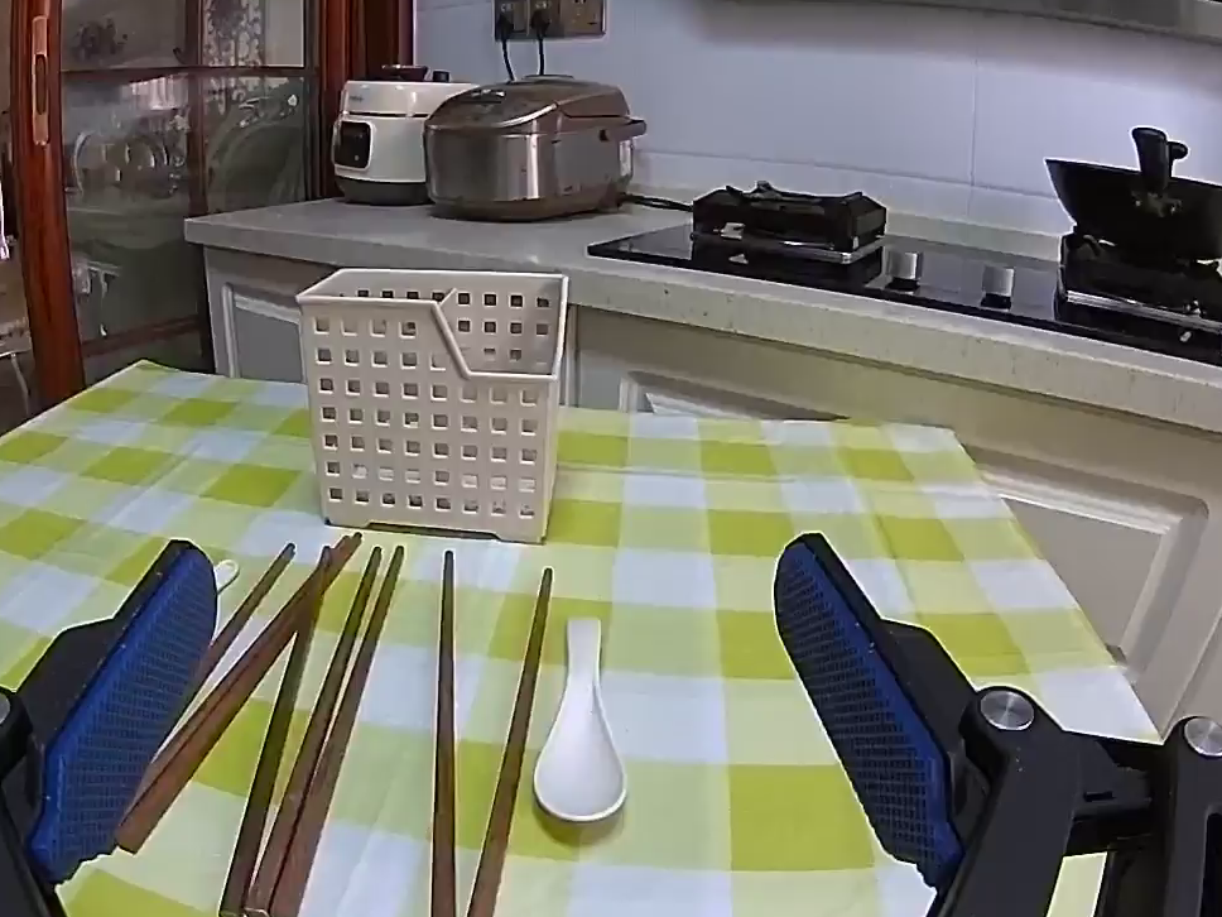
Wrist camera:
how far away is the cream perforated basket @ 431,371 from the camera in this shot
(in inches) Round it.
I'd say 17 inches.
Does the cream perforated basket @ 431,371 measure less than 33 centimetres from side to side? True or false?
true
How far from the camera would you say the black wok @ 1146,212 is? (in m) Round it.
0.57 metres or so.
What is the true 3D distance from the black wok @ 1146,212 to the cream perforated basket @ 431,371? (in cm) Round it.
Approximately 72 centimetres.
